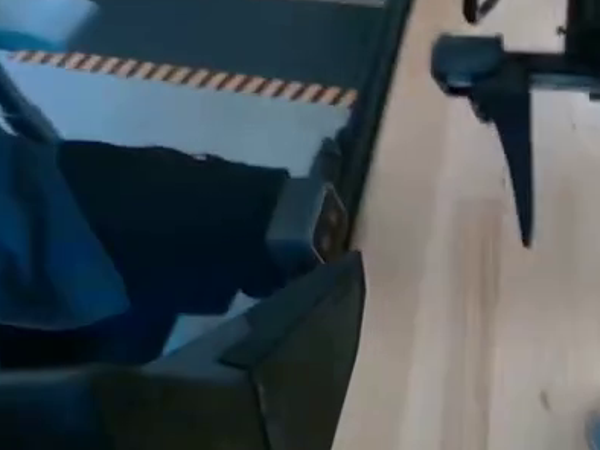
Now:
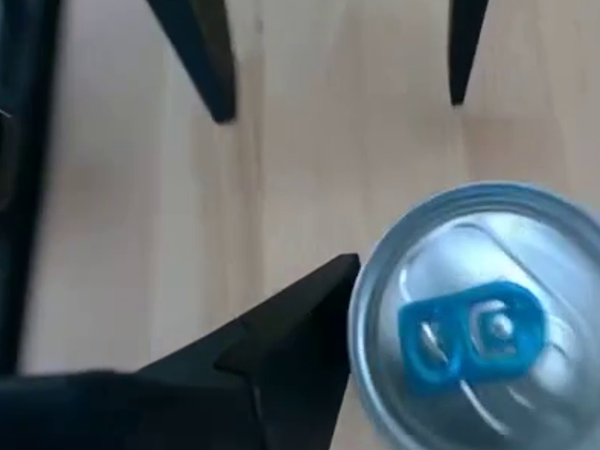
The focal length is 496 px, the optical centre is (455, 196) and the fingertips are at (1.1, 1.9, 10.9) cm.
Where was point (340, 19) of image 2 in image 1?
[559, 189]
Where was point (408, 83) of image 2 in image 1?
out of view
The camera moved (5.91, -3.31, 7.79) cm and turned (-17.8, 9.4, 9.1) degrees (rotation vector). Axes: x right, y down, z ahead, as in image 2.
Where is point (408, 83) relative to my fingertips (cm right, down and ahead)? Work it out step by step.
Match in image 1: out of view, so can't triangulate
Depth ≈ 24.8 cm
Right of the camera = (x - centre x) · depth / focal length = (408 - 455) · 24.8 / 496 = -2.4 cm
Down from the camera = (y - centre y) · depth / focal length = (83 - 196) · 24.8 / 496 = -5.7 cm
From the fingertips = (right, down, depth) - fingertips = (-2.4, -5.7, 24.8) - (1.1, 1.9, 10.9) = (-3.5, -7.6, 13.9) cm
Between the fingers? no
